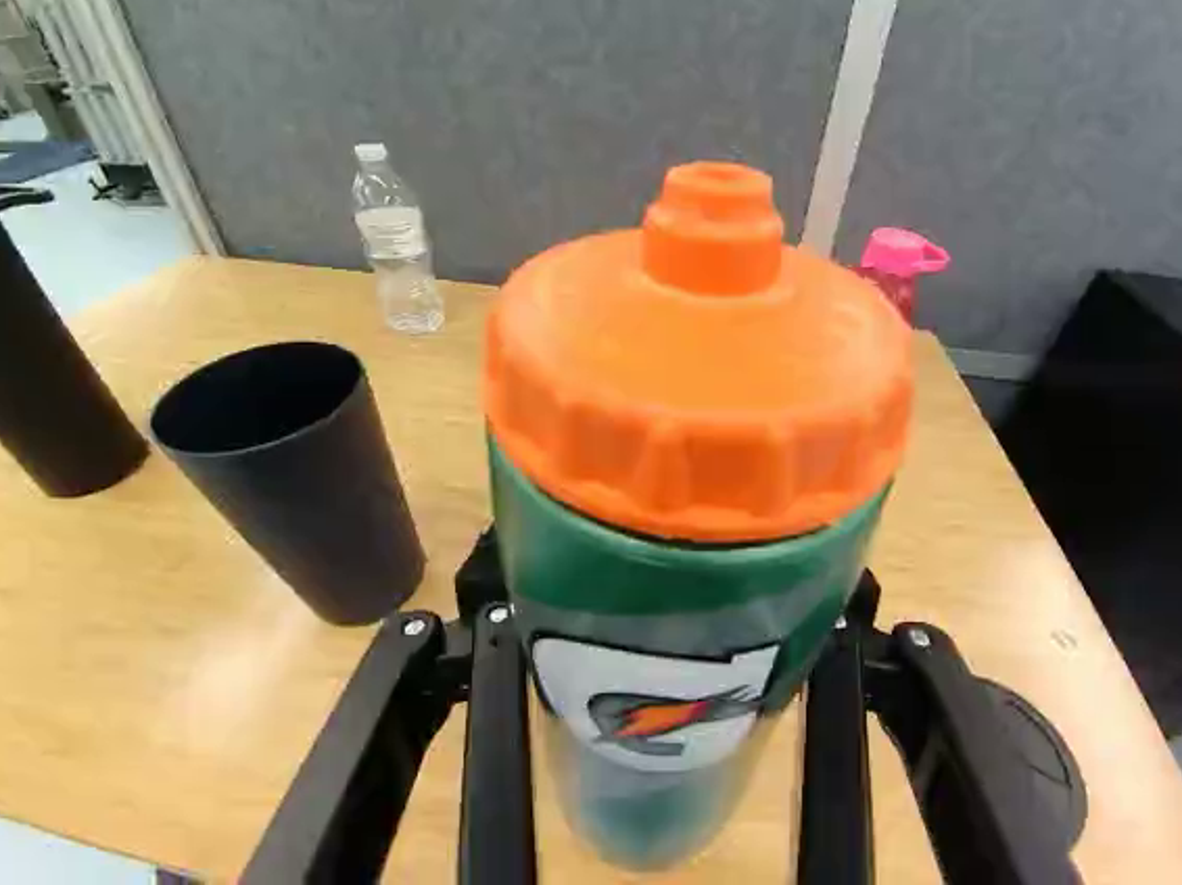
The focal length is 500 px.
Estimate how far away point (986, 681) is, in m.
0.312
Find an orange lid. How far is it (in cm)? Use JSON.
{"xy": [700, 383], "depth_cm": 5.9}
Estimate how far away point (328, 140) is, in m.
0.628
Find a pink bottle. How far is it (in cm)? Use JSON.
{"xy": [894, 257], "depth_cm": 43.4}
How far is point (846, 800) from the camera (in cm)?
8.7
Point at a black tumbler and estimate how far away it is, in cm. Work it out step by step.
Pixel: (351, 556)
Endpoints: (219, 359), (418, 578)
Span in pixels = √((418 - 219)² + (578 - 359)²) = 296 px
Physical span ≈ 17.5 cm
Depth = focal length × physical span / span in pixels = 500 × 17.5 / 296 = 29.6 cm
